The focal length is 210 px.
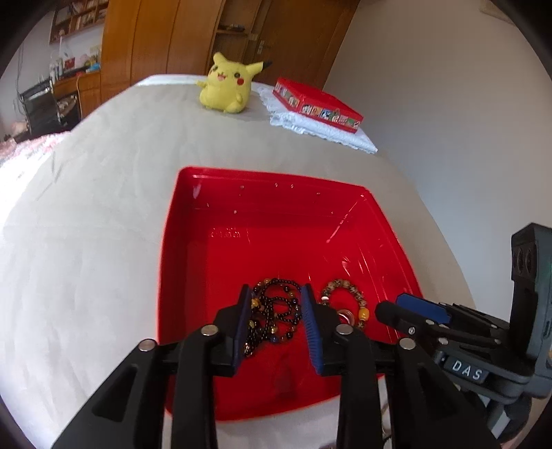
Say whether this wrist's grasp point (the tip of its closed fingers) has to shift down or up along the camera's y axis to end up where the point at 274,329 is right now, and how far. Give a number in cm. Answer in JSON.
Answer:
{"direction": "down", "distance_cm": 5.6}

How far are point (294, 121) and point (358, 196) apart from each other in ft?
1.05

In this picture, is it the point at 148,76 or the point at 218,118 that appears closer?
the point at 218,118

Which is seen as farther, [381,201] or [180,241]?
[381,201]

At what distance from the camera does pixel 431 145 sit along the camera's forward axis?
893 mm

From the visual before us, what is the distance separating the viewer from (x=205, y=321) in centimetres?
18.1

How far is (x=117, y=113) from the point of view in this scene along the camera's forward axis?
14.40 inches

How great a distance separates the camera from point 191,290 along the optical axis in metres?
0.20

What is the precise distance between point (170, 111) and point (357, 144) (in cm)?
53.2

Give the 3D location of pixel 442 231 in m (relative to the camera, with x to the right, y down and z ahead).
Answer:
(0.881, -0.019, 0.872)

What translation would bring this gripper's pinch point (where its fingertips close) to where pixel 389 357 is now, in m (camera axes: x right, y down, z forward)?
(0.044, 0.013, -0.067)

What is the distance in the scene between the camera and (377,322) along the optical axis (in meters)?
0.23

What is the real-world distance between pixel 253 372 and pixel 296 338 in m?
0.06

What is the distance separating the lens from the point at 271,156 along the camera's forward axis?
0.39 metres

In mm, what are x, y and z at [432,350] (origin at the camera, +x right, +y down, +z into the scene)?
(92, 68, 86)

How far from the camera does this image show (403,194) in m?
0.48

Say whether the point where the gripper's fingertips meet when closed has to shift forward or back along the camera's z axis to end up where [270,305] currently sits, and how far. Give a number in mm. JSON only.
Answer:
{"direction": "forward", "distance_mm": 68}

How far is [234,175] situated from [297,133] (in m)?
0.34

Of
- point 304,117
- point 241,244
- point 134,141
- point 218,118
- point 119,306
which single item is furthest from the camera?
point 304,117

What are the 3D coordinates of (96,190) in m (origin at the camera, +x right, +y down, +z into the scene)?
(-0.263, -0.065, 0.222)

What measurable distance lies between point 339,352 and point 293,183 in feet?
0.70

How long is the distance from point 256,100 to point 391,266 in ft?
2.08

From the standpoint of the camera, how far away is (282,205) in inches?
11.00

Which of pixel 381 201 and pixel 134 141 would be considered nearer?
pixel 134 141

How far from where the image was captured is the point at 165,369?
0.205 feet

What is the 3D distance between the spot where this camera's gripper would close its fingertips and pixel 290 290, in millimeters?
97

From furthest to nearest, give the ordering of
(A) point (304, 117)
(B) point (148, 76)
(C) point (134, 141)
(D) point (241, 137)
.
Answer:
(B) point (148, 76), (A) point (304, 117), (D) point (241, 137), (C) point (134, 141)
